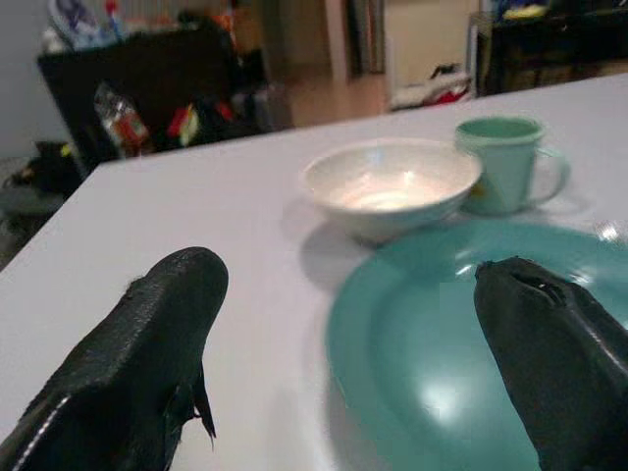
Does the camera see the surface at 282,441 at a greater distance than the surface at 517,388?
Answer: Yes.
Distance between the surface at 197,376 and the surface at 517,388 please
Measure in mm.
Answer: Around 67 mm.
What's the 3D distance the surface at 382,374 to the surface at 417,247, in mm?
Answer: Around 110 mm.
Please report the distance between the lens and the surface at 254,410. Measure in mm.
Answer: Around 233 mm.
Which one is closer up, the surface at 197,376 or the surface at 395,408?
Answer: The surface at 197,376.
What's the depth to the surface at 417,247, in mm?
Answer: Around 300 mm.
